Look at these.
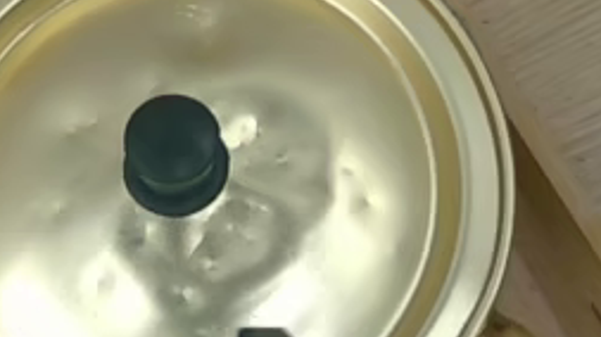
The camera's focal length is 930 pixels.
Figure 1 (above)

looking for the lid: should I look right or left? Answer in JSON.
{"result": "left"}
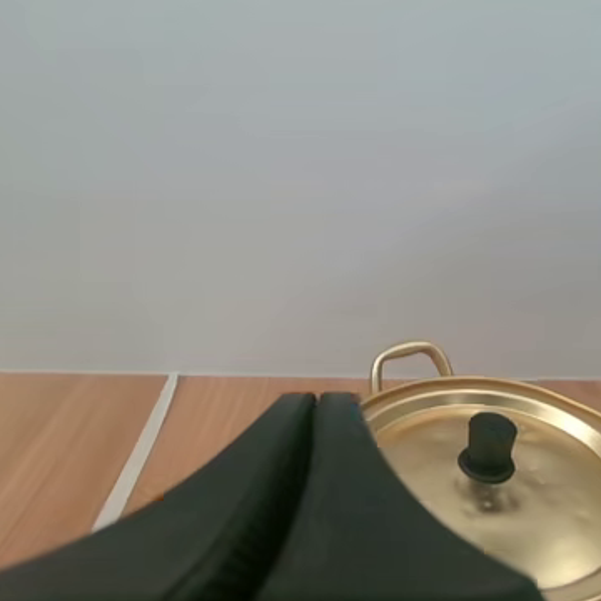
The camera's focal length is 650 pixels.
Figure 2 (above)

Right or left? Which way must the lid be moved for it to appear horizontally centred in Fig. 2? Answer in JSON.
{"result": "left"}
